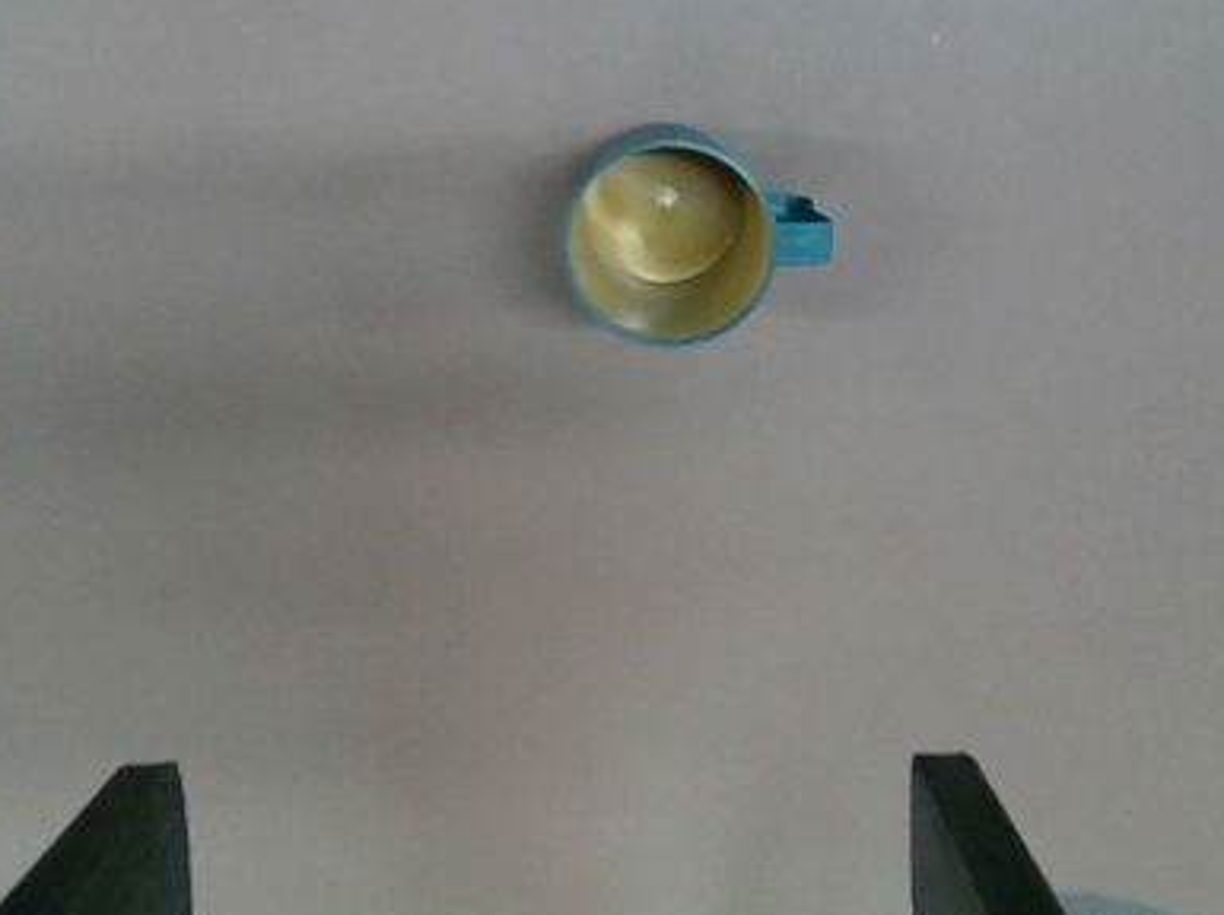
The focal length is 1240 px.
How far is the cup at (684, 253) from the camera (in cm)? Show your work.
Real size ≈ 9.4 cm
Edge pixels: (631, 338), (741, 163)
Size in the image = √((741 − 631)² + (338 − 163)²) = 207 px
Distance from the camera = focal length × real size ÷ size in the image = 1240 × 9.4 ÷ 207 = 56.3 cm
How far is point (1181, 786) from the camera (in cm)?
64.3
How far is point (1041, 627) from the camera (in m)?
0.62
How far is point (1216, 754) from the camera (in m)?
0.64
